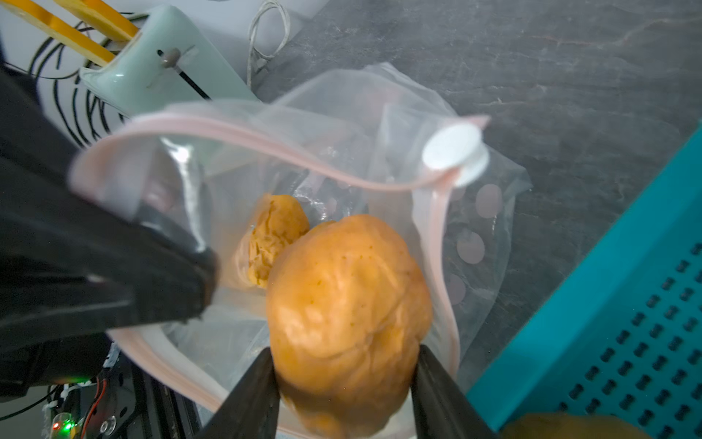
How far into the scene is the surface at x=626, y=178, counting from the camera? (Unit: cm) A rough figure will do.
19
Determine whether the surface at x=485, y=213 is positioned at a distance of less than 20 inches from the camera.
yes
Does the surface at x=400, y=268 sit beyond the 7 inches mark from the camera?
no
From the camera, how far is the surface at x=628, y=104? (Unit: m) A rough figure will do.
0.22
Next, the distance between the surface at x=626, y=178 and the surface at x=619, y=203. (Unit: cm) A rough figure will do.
2
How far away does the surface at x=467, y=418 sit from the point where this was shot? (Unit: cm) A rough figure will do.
6
